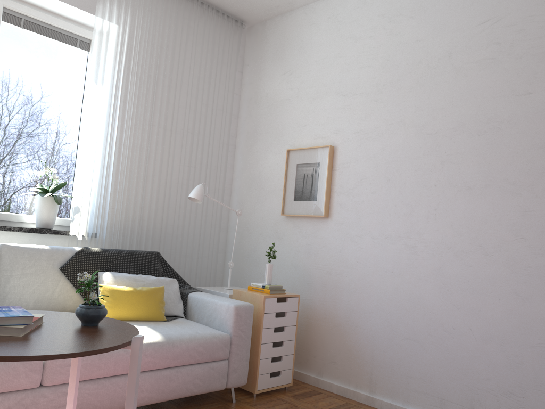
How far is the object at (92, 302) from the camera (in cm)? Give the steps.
Edge pixels: (96, 270), (94, 326)
Physical span ≈ 17.5 cm
Span in pixels = √((96 - 94)² + (326 - 270)²) = 56 px
Focal length ≈ 470 px
Depth = focal length × physical span / span in pixels = 470 × 17.5 / 56 = 146.9 cm
